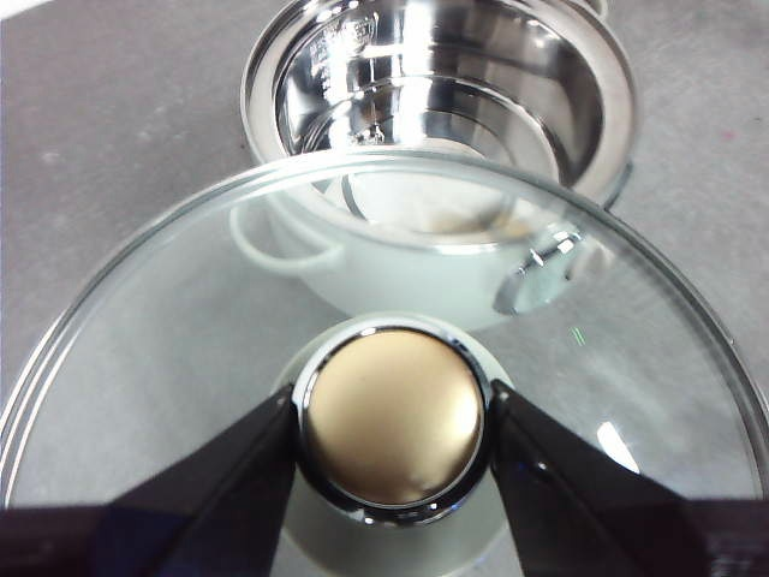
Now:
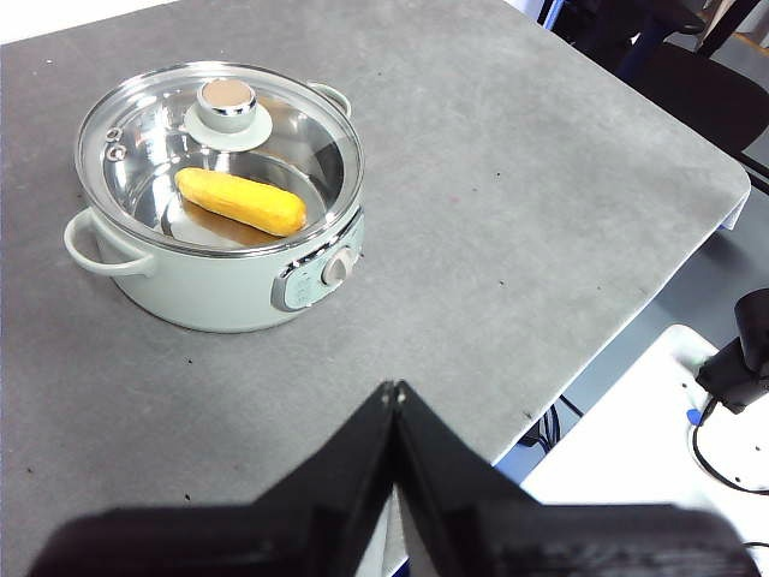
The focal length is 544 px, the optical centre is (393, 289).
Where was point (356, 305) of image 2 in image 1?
[591, 295]
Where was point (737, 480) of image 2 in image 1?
out of view
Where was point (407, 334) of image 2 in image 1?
[669, 341]
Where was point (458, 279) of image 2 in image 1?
[741, 257]
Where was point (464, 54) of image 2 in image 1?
out of view
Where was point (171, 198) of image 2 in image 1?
[352, 152]
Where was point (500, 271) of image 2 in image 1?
out of view
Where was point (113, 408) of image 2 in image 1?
hidden
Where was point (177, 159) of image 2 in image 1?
[360, 94]
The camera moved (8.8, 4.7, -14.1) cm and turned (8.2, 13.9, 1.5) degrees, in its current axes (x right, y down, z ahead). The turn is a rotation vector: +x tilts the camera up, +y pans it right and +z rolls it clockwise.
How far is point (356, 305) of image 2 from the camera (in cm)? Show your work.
Match in image 1: (591, 295)
Lens distortion: small
With the camera's turn undone = (591, 295) rotated by (-8.2, -13.9, -1.5) degrees = (453, 368)
Disparity in x = 453 - 356 = 97 px
Pixels from centre = 453 - 393 = 60 px
Depth = (focal length * move right - pixels from centre * move ahead) / disparity = (544 * 8.8 - 60 * (-14.1)) / 97 = (4787.2 - (-846)) / 97 = 5633.2 / 97 = 58.1 cm
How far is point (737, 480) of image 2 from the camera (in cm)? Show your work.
Match in image 1: out of view, so can't triangulate
Depth ≈ 53.8 cm
